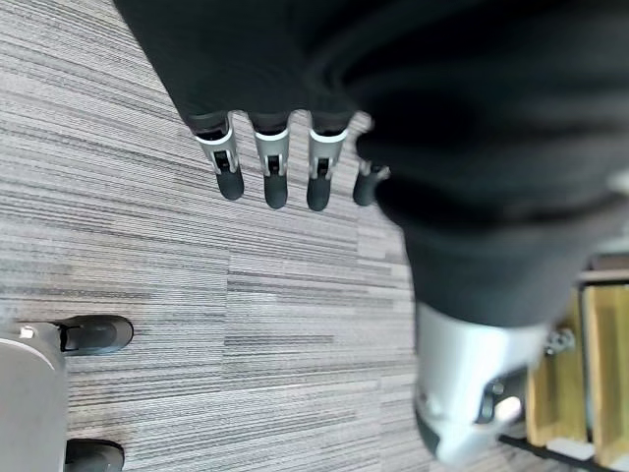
The scene depth at the spot at (201, 344) is 23.8in.
The estimated depth of the spot at (385, 339) from the camera is 34.2in.
For the spot at (69, 288) versus the spot at (576, 348), closer to the camera is the spot at (69, 288).
The spot at (43, 110) appears at a camera distance of 19.9in.
The nearer to the camera, of the spot at (130, 281) and the spot at (471, 213), is the spot at (471, 213).
The spot at (43, 110) and the spot at (69, 288) are 11.8in apart.
From the spot at (471, 213) to the spot at (130, 281) it is 24.2in.
